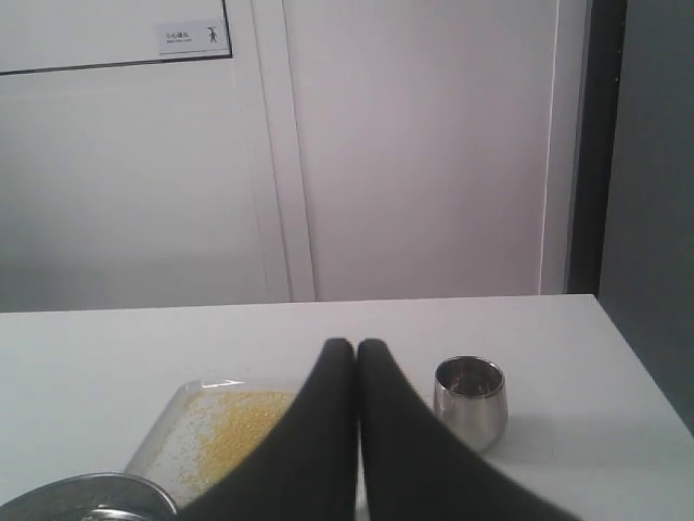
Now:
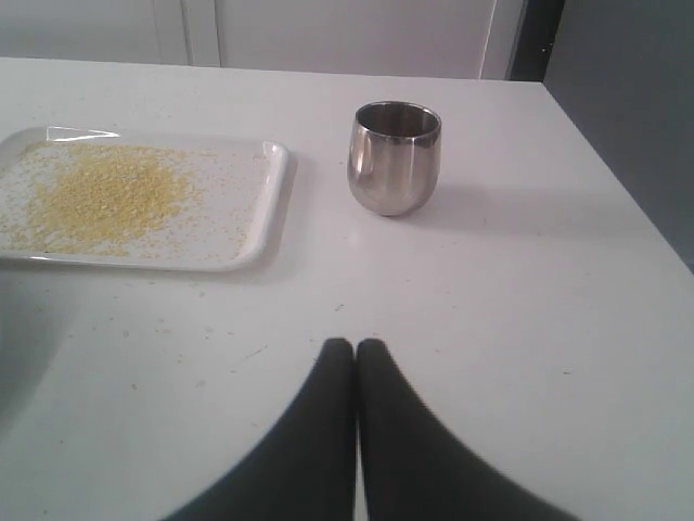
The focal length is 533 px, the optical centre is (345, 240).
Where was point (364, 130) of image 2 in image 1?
[443, 388]
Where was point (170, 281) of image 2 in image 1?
out of view
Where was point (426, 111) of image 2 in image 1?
[492, 365]
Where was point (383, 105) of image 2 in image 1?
[456, 361]
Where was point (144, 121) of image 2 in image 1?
[269, 363]
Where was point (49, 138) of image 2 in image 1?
[203, 387]
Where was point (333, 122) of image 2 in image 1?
[416, 352]
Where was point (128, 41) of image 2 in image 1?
[240, 264]
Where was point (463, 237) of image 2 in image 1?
[536, 471]
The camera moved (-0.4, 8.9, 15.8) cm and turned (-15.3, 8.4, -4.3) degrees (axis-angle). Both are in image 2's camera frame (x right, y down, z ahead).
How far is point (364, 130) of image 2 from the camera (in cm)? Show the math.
In image 1: (443, 388)
Lens distortion: small
With the camera's turn undone = (443, 388) rotated by (15.3, -8.4, 4.3) degrees = (356, 245)
Shift in y = 245 - 130 = 115 px
Pixels from centre = 245 - 240 = 5 px
Depth = (focal length · move down - pixels from centre · move ahead) / shift = (533 · 8.9 - 5 · 15.8) / 115 = (4743.7 - 79) / 115 = 4664.7 / 115 = 40.6 cm
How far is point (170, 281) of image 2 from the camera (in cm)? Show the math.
In image 1: out of view, so can't triangulate
Estimated depth ≈ 37.5 cm
